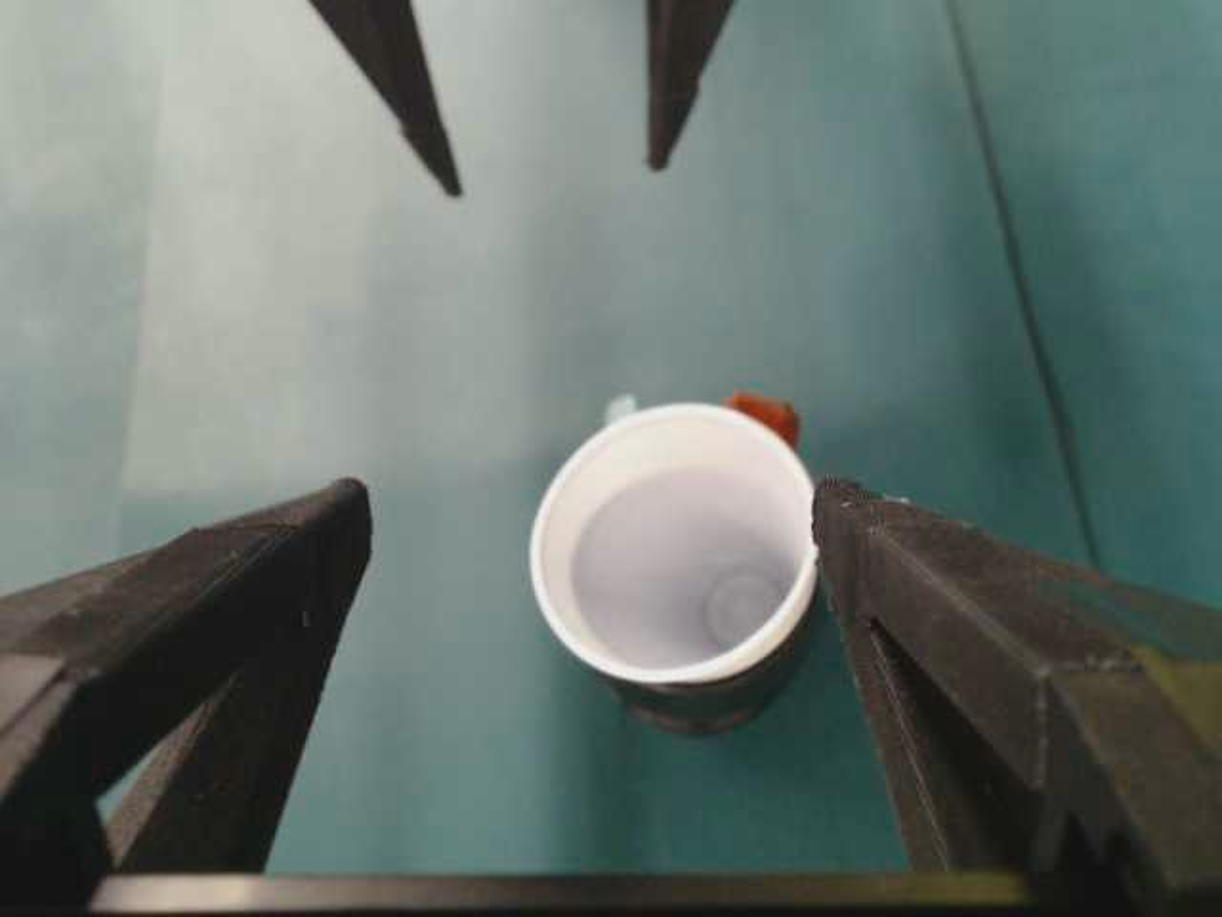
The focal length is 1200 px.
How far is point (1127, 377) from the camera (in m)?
0.431
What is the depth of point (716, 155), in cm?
48.1
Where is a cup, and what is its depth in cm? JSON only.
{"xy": [673, 545], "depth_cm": 38.0}
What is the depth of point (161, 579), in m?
0.083
